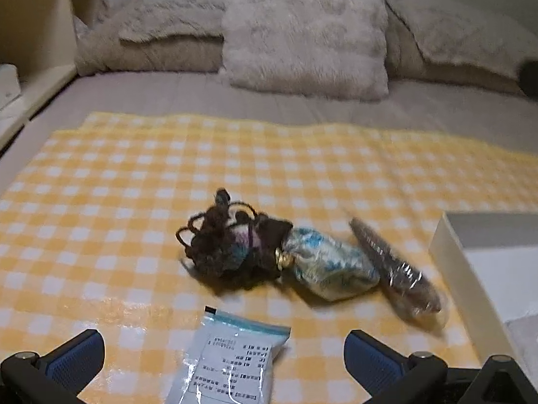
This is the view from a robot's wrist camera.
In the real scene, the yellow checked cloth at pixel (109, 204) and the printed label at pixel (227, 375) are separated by 9.5 inches, point to point.
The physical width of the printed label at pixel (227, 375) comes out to 1.7 inches.
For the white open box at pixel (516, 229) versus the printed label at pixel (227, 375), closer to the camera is the printed label.
